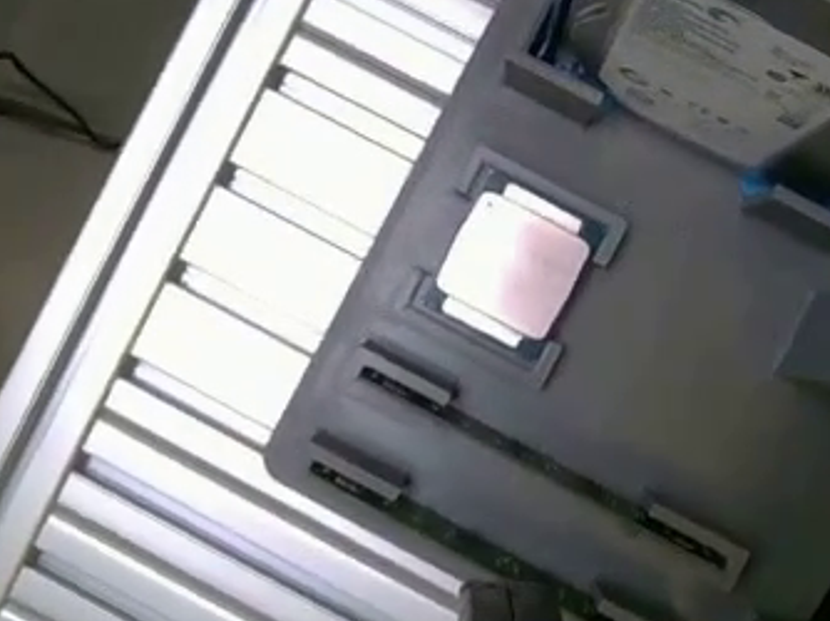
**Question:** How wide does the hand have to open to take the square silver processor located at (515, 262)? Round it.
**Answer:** 4 cm.

